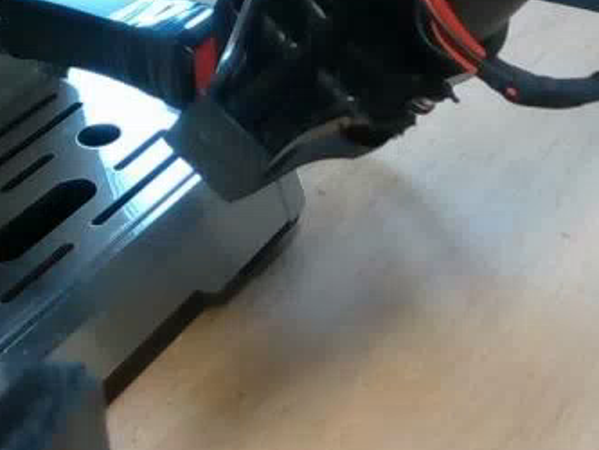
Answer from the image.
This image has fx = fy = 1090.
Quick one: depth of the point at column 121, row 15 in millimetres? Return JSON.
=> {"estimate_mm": 326}
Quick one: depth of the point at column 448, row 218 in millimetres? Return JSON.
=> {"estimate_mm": 507}
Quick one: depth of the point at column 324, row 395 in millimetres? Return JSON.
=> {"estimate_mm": 425}
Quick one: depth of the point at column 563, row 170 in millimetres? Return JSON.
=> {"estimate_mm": 532}
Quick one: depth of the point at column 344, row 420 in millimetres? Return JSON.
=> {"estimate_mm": 414}
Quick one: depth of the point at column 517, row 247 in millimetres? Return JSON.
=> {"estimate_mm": 488}
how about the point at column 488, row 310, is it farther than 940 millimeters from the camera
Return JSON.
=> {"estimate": false}
